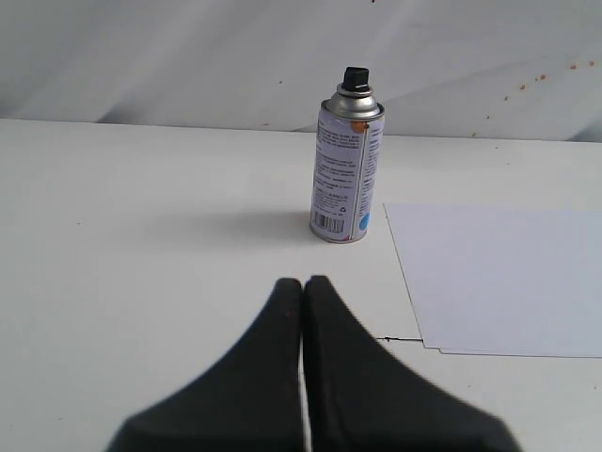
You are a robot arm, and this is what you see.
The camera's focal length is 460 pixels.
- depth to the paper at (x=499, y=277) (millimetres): 427
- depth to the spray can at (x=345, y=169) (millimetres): 418
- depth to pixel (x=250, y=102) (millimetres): 667
